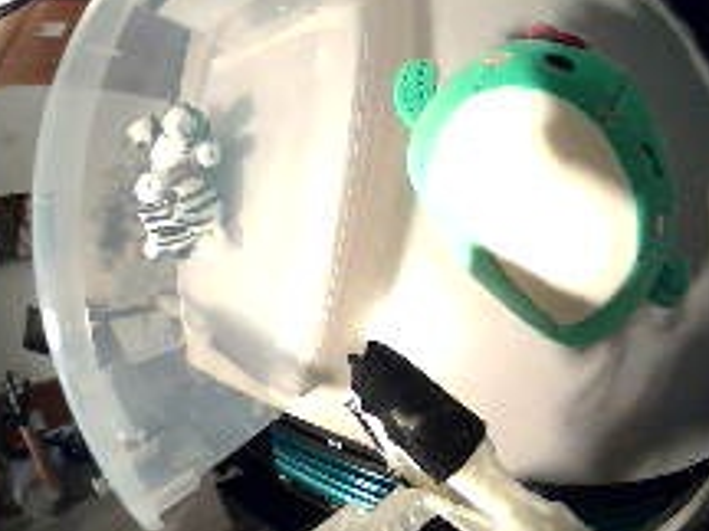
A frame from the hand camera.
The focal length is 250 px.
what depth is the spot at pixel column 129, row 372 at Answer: Roughly 0.061 meters.
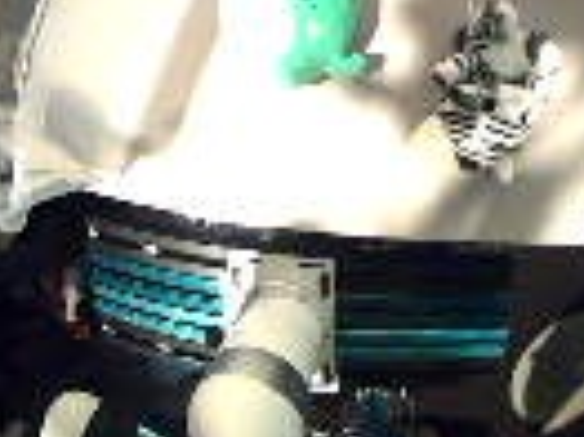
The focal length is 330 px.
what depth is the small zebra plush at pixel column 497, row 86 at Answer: Roughly 0.244 meters.
